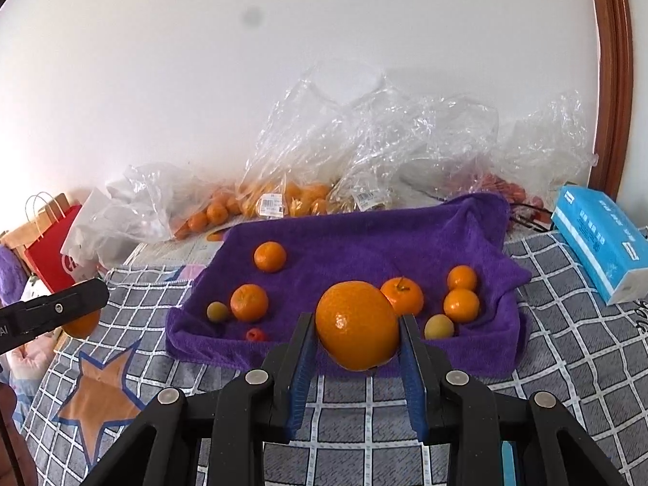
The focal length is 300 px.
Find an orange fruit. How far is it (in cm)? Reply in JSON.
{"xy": [355, 319], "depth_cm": 10.3}
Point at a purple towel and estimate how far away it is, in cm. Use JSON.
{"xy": [374, 247], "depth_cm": 37.5}
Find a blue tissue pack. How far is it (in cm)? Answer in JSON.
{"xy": [612, 260], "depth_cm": 22.4}
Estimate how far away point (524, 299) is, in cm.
26.7
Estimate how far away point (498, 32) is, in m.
0.360
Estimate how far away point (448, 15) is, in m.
0.357
